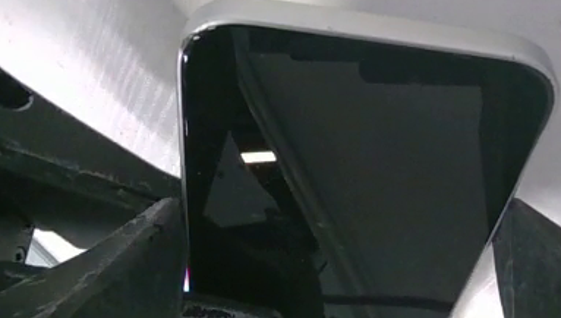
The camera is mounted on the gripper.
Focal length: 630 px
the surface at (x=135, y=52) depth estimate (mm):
214
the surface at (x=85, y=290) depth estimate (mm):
94
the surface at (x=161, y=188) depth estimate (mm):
162
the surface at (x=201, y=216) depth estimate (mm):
149
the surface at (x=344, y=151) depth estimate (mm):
133
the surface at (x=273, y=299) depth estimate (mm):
170
